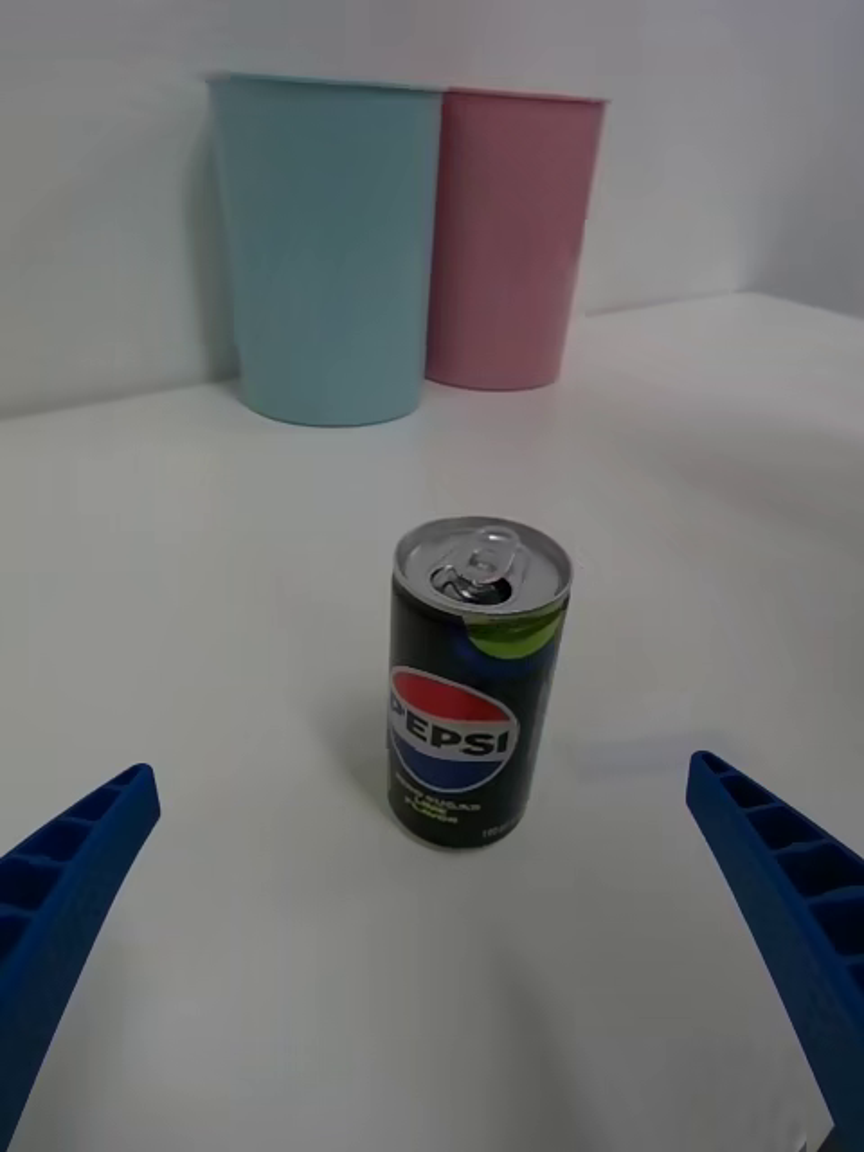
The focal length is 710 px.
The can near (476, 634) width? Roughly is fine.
~48 mm
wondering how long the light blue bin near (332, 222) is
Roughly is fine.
~219 mm
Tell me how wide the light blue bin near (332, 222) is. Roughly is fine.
~145 mm
